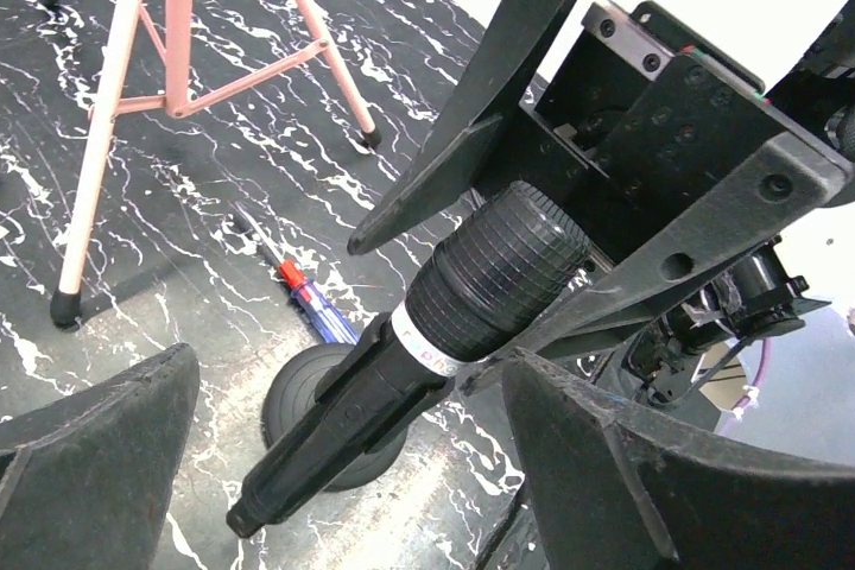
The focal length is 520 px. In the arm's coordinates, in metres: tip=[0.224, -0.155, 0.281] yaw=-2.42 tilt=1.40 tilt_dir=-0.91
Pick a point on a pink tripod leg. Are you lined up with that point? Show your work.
Pink tripod leg: at (67, 297)
Going straight down, the gripper lands at: (237, 485)
Gap right in the image ≈ -0.139 m
Gap up in the image ≈ 0.119 m
Image right, in the arm's axes = (cos(yaw), sin(yaw)) = (cos(-2.42), sin(-2.42)) = (-0.751, -0.661)
Image up, in the arm's axes = (-sin(yaw), cos(yaw)) = (0.661, -0.751)
Move = gap right · image right + gap up · image up = -0.139 · (-0.751, -0.661) + 0.119 · (0.661, -0.751) = (0.183, 0.003) m
Target = tip + move = (0.224, -0.155) + (0.183, 0.003) = (0.407, -0.152) m
Length of the move = √(0.183² + 0.003²) = 0.183 m
Lined up (within 0.02 m)? 0.183 ≥ 0.02, so no
